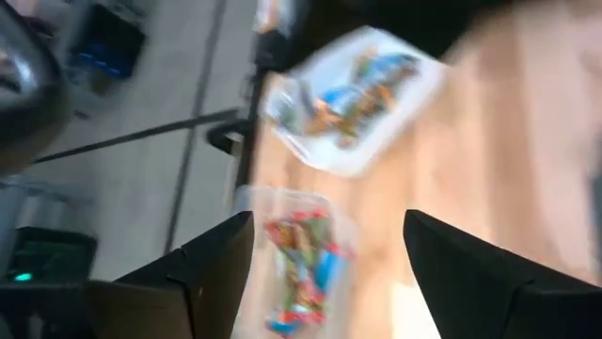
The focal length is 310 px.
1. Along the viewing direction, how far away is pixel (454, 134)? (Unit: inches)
Approximately 13.1 inches.
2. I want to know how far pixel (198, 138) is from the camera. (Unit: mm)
I'd say 2115 millimetres.
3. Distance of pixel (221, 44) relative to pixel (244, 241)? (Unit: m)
The distance is about 2.516 metres.
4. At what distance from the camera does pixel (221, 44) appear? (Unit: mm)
Roughly 2320 millimetres from the viewpoint.
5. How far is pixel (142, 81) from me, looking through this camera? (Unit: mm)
2889 millimetres from the camera.
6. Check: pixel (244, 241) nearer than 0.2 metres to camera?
yes
